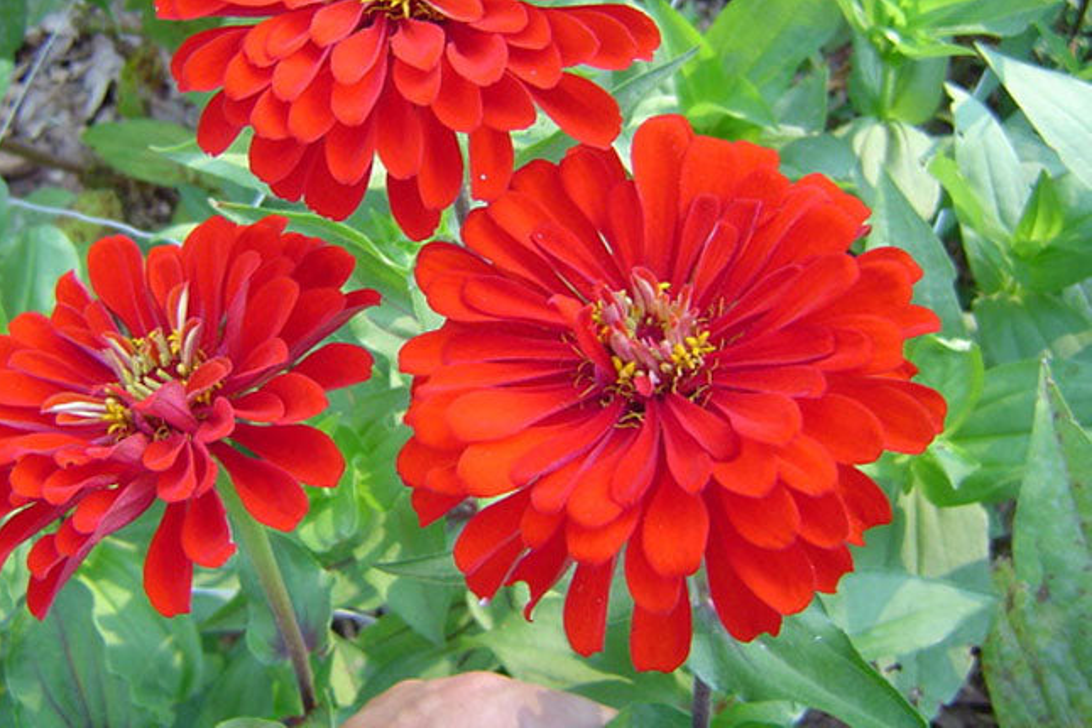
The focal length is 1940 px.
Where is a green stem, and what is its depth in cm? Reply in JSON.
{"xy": [273, 590], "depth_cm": 34.1}
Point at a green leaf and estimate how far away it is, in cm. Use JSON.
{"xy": [345, 239], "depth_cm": 35.1}
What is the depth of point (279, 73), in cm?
29.8
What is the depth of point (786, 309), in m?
0.28
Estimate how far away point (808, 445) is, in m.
0.27
